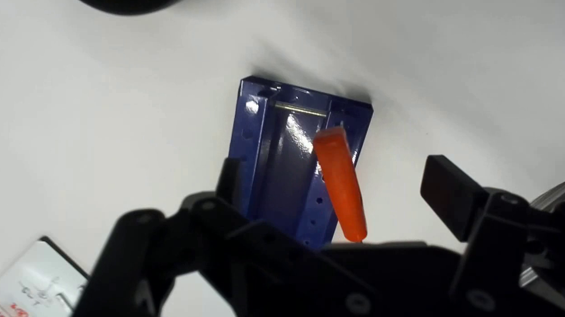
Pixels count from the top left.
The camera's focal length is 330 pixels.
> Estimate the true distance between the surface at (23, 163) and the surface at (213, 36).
roughly 0.347 m
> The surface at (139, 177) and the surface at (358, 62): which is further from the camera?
The surface at (139, 177) is the more distant one.
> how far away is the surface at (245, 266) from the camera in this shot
Around 0.094 m.
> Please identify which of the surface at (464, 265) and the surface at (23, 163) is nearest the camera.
Going with the surface at (464, 265).
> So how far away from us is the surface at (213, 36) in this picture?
Depth: 0.370 m.
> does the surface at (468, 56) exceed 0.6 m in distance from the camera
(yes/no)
No
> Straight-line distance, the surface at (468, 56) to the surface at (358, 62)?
~0.104 m
